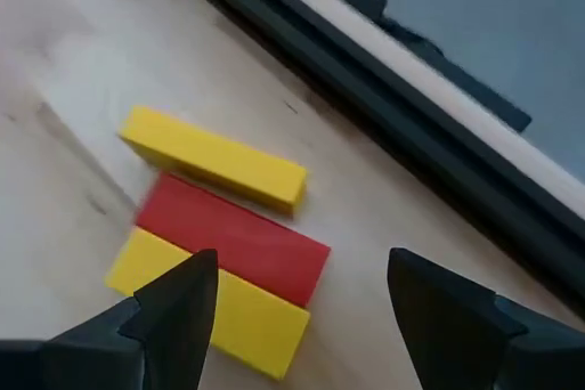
Input: Drawing a vertical line through the yellow block seen at (171, 143), how many of the red block seen at (269, 256) and the yellow block seen at (171, 143) lie strictly to its left in the picture: none or one?
Output: None
Input: To widen the gap between the red block seen at (269, 256) and the yellow block seen at (171, 143) by moving only the red block seen at (269, 256), should it be shoved left or right in the image?
Output: Right
Input: Reading the photo as a north-up map, which of the red block seen at (269, 256) or the yellow block seen at (171, 143) would you reach first when walking in from its southern edge?
Output: The red block
